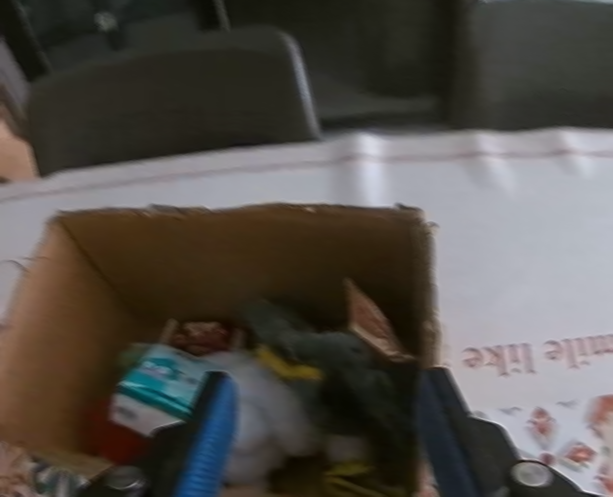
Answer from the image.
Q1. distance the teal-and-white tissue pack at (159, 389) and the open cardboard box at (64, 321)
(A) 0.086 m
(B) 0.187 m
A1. A

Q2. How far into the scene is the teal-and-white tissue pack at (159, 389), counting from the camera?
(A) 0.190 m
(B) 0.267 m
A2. B

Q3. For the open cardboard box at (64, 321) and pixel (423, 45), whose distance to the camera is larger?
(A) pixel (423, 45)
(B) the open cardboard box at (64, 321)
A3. A

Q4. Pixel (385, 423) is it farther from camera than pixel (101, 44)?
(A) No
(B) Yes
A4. A

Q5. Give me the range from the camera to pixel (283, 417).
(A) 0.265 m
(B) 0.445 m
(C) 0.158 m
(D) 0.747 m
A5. A

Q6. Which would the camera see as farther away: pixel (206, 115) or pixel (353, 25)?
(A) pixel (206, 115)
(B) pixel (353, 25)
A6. B

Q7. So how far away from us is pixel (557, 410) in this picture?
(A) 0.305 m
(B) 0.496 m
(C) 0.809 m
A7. A

